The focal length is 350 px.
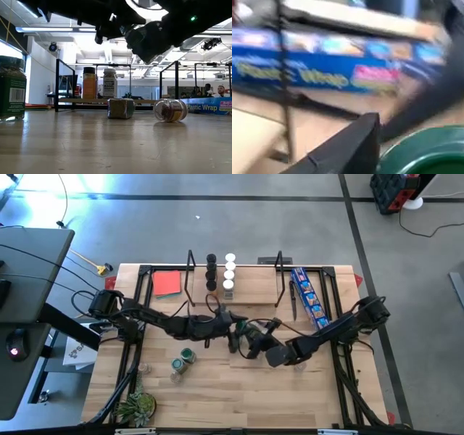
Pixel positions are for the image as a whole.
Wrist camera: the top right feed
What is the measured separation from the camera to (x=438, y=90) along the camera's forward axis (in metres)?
0.145

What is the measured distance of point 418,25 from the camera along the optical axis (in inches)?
26.13

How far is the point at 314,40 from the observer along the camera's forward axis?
0.495 metres

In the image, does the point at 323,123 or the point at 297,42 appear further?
the point at 297,42

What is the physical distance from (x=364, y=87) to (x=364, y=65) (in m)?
0.031

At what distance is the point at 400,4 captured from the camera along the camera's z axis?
2.285 metres

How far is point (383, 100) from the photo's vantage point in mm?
472

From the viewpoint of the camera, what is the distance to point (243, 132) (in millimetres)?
358

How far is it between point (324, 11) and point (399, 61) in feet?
0.972

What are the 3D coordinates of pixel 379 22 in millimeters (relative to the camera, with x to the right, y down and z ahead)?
(62, -127, 683)

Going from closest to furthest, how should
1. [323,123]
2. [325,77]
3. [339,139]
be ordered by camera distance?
[339,139] < [323,123] < [325,77]

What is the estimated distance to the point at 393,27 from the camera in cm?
66.0

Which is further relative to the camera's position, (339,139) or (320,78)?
(320,78)

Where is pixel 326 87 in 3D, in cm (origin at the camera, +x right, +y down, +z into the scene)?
(-2.7, -0.1, 49.0)

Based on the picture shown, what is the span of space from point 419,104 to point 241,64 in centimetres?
38.8

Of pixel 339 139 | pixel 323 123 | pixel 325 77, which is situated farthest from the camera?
pixel 325 77

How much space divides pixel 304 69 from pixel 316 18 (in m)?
0.199

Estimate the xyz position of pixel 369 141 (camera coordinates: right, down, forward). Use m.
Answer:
(0.005, 0.013, 0.085)

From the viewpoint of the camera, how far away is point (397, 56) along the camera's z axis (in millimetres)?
459

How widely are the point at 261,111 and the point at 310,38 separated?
0.120 m

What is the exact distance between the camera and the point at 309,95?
481 millimetres

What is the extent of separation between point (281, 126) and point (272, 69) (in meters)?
0.145
